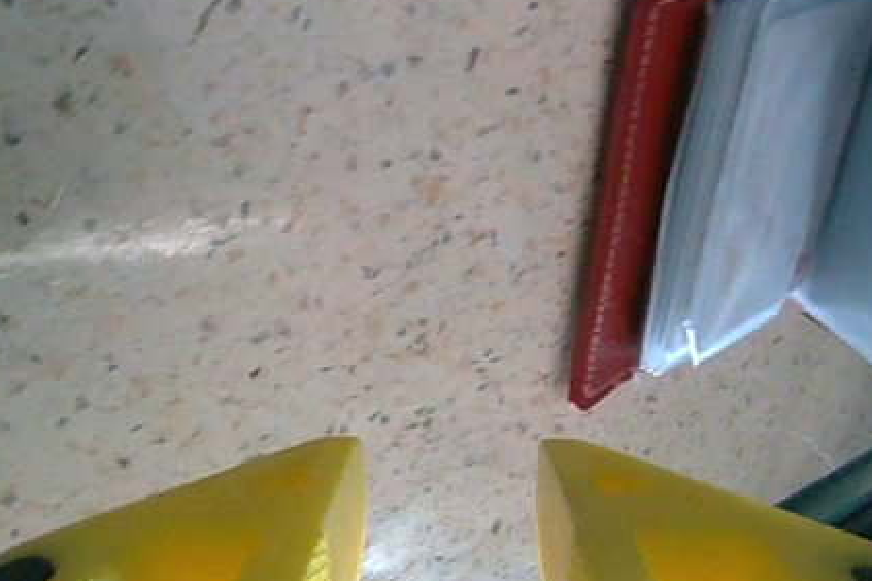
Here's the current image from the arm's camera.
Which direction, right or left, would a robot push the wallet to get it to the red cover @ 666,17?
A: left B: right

A

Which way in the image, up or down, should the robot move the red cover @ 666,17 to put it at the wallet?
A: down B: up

A

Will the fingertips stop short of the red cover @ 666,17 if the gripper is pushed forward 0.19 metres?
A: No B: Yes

A

